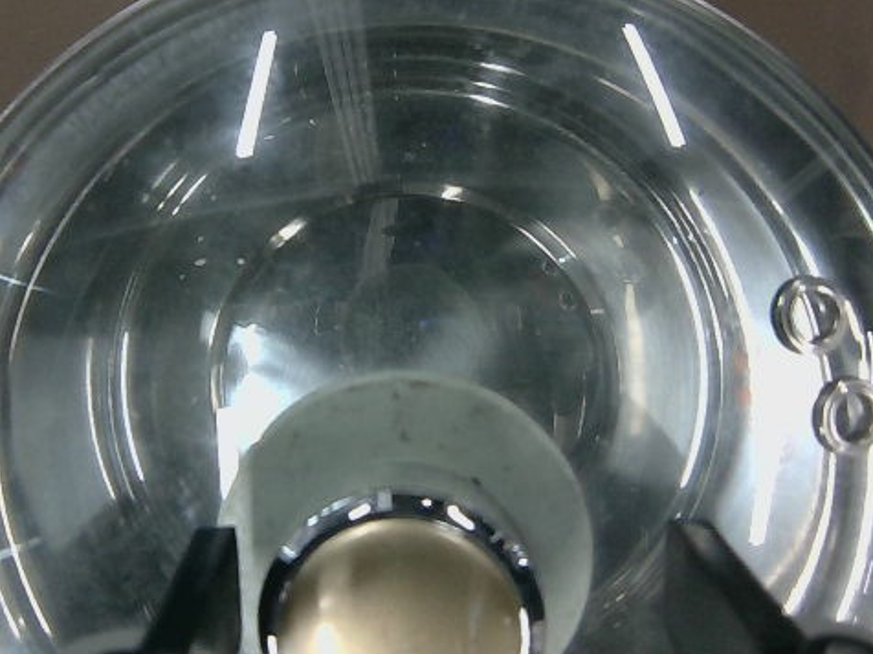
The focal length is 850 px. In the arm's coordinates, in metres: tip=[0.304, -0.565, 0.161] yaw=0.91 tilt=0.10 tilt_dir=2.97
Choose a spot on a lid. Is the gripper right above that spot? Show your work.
Lid: at (721, 328)
Where the gripper would land: (448, 554)
Error right in the picture ≈ 0.079 m
Error up in the picture ≈ 0.031 m
Picture right, in the arm's axes = (cos(yaw), sin(yaw)) = (cos(0.91), sin(0.91)) = (0.614, 0.790)
Picture up, in the arm's axes = (-sin(yaw), cos(yaw)) = (-0.790, 0.614)
Move = error right × picture right + error up × picture up = 0.079 × (0.614, 0.790) + 0.031 × (-0.790, 0.614) = (0.024, 0.081) m
Goal = tip + move = (0.304, -0.565) + (0.024, 0.081) = (0.328, -0.484) m
Length of the move = √(0.024² + 0.081²) = 0.084 m
Lined up (within 0.02 m)? 0.084 ≥ 0.02, so no
